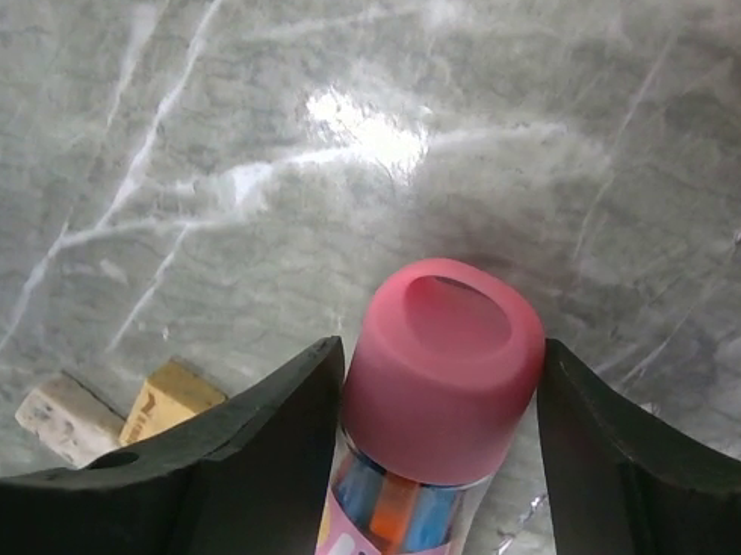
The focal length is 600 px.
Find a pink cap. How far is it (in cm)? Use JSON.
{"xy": [445, 366], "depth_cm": 12.2}
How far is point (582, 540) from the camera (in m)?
0.094
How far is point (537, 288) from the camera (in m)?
0.151
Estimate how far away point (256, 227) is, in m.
0.159
